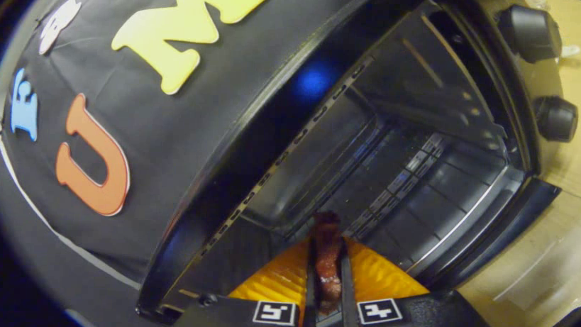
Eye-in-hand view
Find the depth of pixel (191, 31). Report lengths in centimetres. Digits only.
38.0
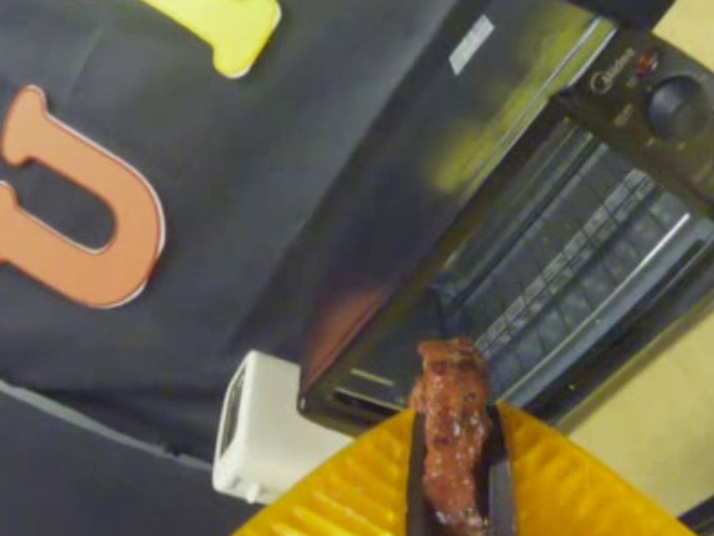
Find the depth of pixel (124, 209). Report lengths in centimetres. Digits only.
74.6
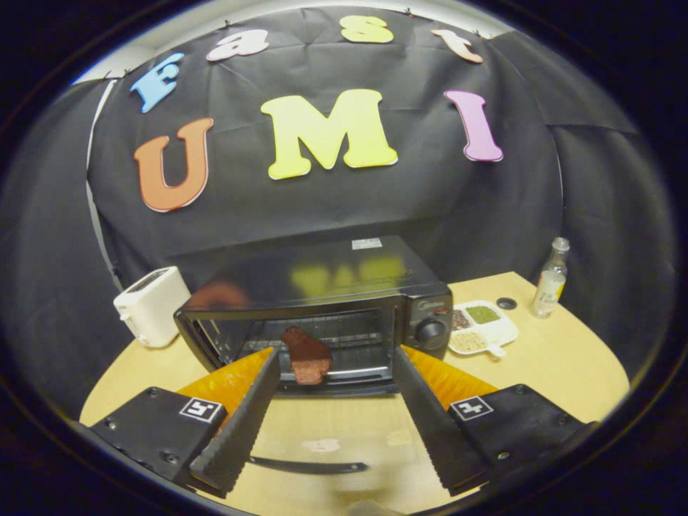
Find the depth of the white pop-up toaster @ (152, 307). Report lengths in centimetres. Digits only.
37.1
